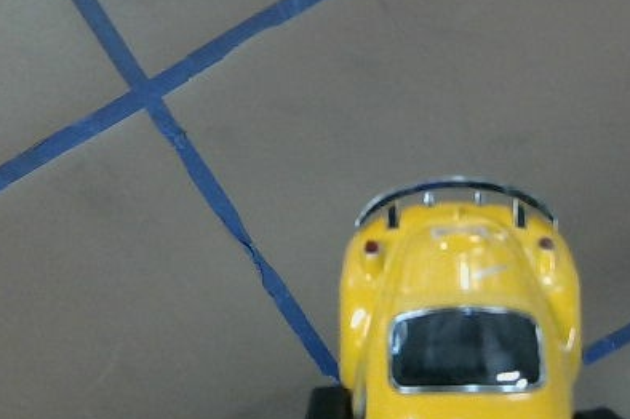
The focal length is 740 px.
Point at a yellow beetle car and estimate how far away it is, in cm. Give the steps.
Pixel: (459, 285)
Edges: (341, 359), (579, 359)
Span in the image = 579 - 341 = 238 px
Real span ≈ 4.9 cm
Depth = focal length × real span / span in the image = 740 × 4.9 / 238 = 15.2 cm
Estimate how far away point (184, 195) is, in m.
0.371
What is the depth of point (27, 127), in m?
0.360
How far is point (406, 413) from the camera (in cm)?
12.8
